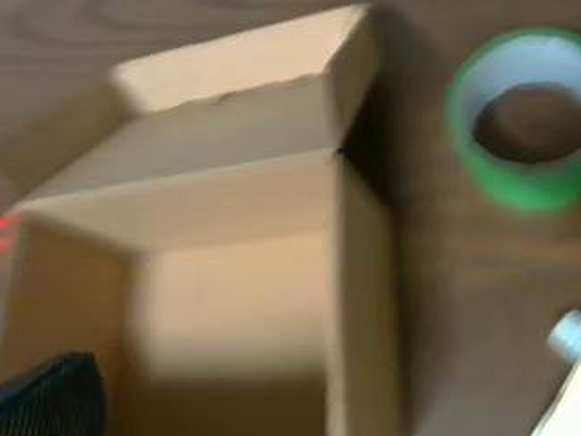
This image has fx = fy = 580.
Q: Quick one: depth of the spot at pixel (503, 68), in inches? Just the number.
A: 12.6
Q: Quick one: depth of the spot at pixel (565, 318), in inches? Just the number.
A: 11.4
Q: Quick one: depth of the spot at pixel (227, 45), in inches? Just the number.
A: 15.6
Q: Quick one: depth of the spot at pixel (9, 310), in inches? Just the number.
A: 12.8
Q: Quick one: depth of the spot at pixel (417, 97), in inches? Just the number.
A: 14.6
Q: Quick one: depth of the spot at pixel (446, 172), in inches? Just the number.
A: 13.7
